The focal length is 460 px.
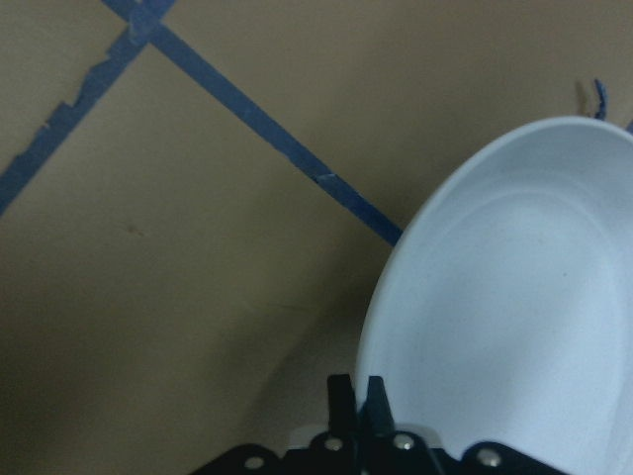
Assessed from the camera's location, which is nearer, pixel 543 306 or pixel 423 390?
pixel 423 390

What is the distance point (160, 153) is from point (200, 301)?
66mm

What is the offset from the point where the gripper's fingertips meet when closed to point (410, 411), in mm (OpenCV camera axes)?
(24, 10, 20)

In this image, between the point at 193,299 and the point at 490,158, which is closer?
the point at 490,158

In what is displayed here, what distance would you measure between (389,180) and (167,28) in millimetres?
119

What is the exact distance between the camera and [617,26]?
265 mm

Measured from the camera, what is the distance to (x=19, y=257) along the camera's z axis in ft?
0.580

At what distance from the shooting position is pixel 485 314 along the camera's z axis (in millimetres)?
197

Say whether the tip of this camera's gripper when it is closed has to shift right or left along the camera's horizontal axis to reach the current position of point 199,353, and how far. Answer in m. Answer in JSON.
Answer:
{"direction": "left", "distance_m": 0.066}

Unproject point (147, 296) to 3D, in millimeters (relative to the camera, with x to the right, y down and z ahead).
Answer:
(-73, 24, 196)

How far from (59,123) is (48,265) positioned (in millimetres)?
56

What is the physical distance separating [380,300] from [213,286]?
8.5 cm

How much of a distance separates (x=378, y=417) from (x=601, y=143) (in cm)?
14.9

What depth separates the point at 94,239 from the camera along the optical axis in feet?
0.608

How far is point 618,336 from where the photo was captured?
0.724 feet

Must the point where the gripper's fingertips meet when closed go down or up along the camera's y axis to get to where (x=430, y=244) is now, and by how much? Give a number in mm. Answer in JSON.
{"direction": "up", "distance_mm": 55}

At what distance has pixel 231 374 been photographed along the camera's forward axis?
8.41 inches

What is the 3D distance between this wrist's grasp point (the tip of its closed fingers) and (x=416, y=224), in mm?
67

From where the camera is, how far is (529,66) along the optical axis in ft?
0.811

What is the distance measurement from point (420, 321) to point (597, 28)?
0.207 metres

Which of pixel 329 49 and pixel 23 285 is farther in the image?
pixel 329 49

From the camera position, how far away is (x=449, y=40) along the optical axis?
0.228 metres

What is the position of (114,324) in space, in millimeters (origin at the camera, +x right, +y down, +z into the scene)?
(-86, 36, 192)

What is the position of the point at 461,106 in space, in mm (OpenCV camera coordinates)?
(73, -68, 236)

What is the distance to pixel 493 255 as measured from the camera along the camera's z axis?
19.8cm
